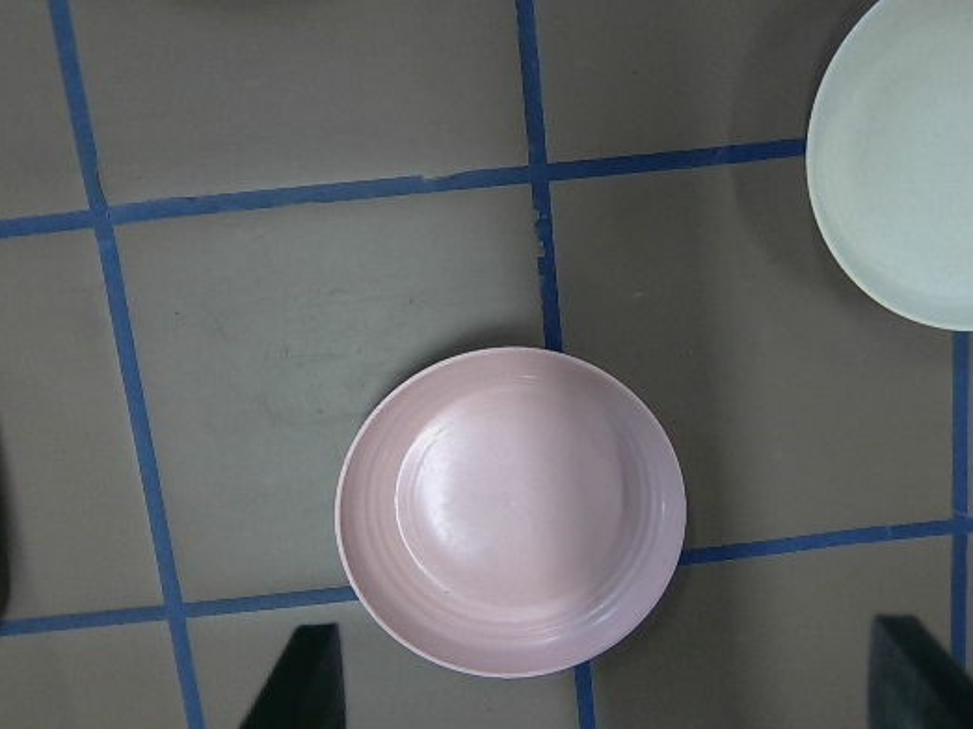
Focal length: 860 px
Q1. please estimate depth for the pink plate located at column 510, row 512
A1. 52.1 cm

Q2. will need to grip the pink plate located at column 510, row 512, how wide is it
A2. 20.5 cm

